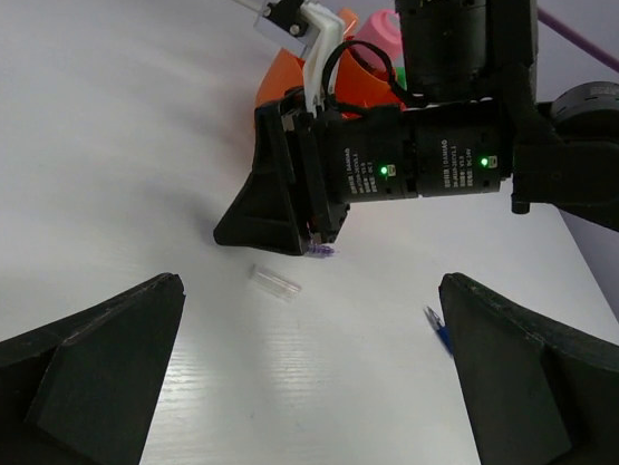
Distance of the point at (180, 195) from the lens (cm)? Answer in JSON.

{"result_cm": 35.4}

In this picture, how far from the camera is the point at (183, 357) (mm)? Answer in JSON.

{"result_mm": 286}

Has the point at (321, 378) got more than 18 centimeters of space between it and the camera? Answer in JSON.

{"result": true}

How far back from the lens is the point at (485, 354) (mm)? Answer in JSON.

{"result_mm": 109}

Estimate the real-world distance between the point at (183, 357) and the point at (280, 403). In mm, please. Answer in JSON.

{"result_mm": 75}

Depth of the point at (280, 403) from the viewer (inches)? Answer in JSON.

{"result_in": 12.0}

